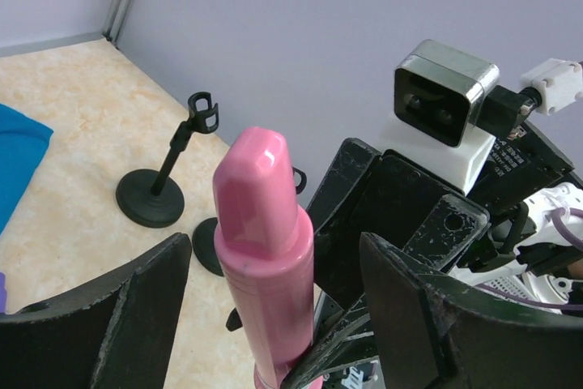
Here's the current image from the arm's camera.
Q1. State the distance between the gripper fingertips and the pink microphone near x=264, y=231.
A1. roughly 45 millimetres

